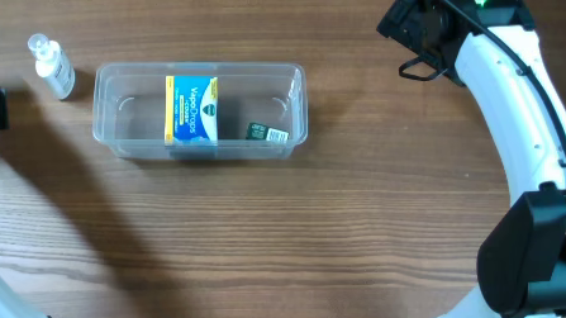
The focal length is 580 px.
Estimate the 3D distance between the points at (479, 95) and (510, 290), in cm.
18.5
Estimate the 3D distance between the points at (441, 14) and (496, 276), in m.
0.257
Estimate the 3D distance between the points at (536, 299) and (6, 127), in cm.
72.0
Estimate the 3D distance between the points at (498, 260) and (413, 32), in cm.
35.8
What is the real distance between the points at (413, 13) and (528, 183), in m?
0.349
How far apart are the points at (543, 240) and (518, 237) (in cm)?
1.8
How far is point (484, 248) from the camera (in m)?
0.510
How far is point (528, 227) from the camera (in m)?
0.435
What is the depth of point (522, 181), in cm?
47.1
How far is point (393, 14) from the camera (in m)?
0.766
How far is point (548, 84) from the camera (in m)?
0.506
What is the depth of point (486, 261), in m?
0.506
